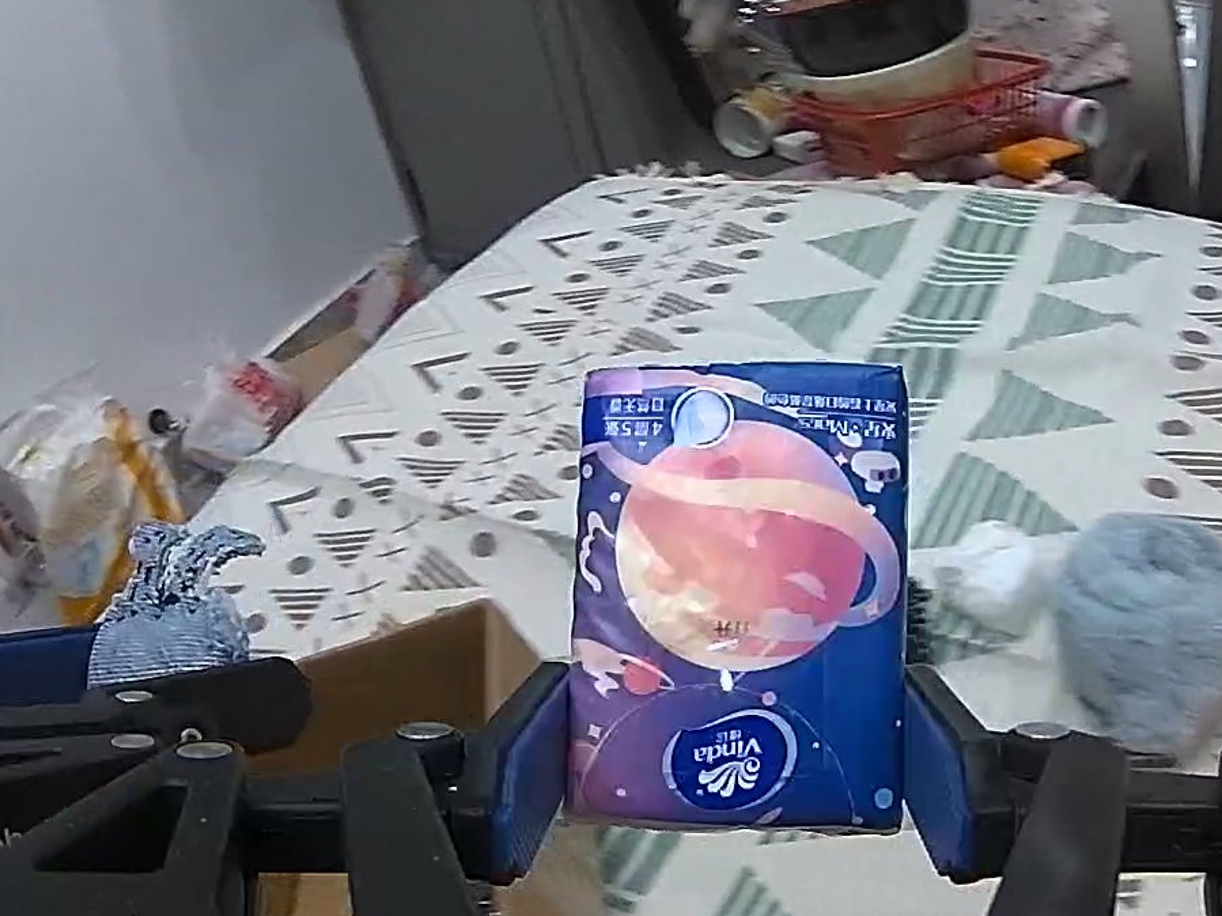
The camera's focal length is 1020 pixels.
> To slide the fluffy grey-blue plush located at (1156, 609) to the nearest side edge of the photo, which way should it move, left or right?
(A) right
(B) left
A
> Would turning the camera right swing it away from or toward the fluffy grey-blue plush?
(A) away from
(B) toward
B
